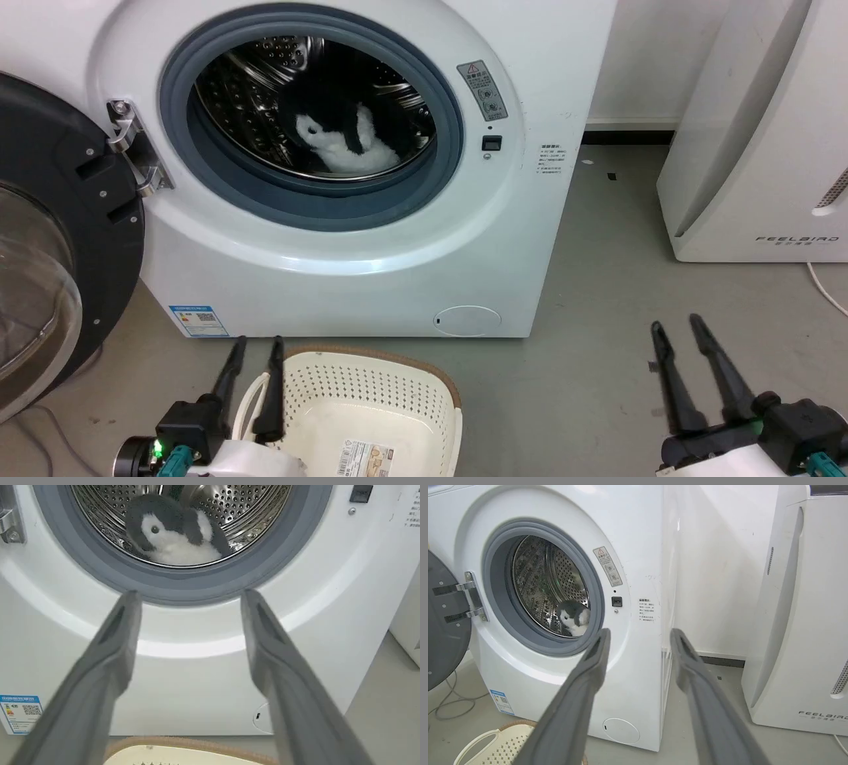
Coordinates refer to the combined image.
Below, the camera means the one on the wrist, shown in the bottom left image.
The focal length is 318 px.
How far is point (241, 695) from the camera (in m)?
0.521
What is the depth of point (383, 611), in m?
0.439
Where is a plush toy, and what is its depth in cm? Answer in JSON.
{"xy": [173, 537], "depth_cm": 53.6}
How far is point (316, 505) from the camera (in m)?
0.372
